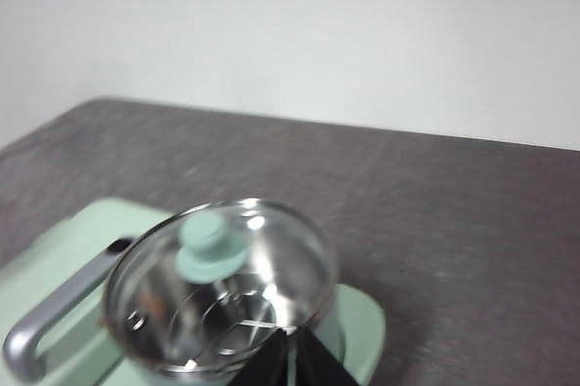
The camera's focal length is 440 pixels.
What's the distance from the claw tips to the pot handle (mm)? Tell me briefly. It measures 265 mm.
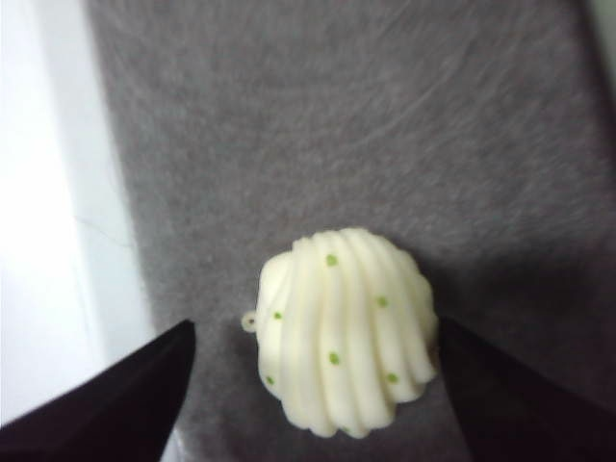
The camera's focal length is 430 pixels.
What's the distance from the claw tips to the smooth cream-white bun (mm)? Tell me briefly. It measures 14 mm.
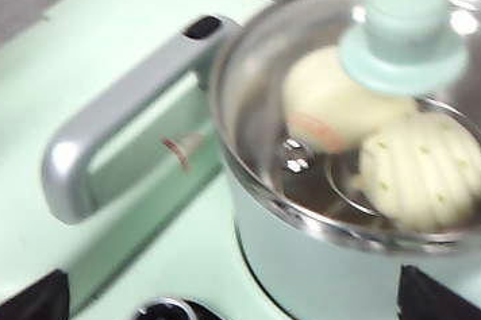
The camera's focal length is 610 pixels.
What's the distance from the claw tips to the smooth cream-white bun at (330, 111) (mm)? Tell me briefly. It measures 176 mm.
